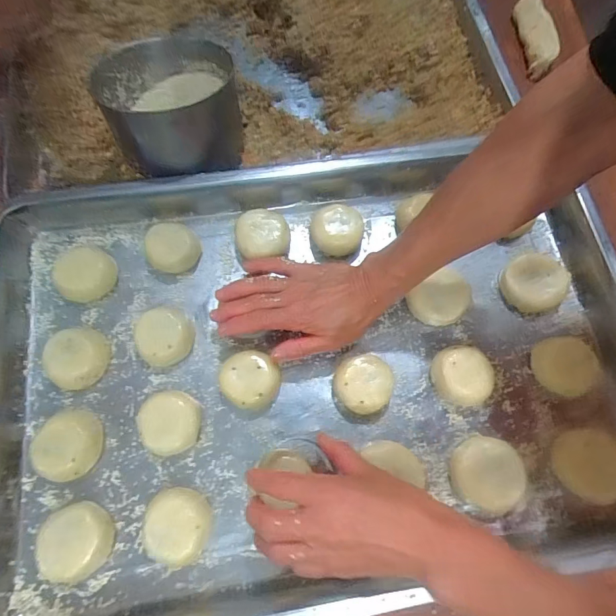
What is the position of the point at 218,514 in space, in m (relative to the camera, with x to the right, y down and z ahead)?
(-0.078, 0.179, 0.355)

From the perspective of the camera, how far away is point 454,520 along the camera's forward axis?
256mm

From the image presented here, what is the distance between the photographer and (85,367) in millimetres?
374

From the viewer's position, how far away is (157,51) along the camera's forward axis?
444mm

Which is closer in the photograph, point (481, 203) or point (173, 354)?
point (481, 203)

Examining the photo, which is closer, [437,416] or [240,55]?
[437,416]

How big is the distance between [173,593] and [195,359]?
0.635 feet

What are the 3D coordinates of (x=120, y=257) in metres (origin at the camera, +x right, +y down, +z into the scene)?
(-0.196, -0.053, 0.429)

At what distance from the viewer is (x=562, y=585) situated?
22.1 centimetres

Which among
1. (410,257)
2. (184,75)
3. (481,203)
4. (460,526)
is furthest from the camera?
(184,75)

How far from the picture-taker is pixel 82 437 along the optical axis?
35.6cm

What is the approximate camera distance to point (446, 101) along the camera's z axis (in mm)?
536

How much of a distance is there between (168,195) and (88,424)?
0.23m

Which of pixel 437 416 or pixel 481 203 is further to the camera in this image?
pixel 437 416

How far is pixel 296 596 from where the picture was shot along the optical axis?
312 millimetres

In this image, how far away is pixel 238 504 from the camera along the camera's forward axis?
0.36m

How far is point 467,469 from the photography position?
14.19 inches

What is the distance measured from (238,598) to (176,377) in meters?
0.19

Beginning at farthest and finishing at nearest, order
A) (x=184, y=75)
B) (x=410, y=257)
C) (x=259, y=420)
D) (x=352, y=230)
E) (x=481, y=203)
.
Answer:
1. (x=184, y=75)
2. (x=352, y=230)
3. (x=259, y=420)
4. (x=410, y=257)
5. (x=481, y=203)

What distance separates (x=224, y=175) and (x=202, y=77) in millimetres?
143

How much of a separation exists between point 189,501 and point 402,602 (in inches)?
7.15

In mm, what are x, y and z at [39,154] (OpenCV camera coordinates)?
(-315, -181, 480)

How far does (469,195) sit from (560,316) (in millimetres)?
212
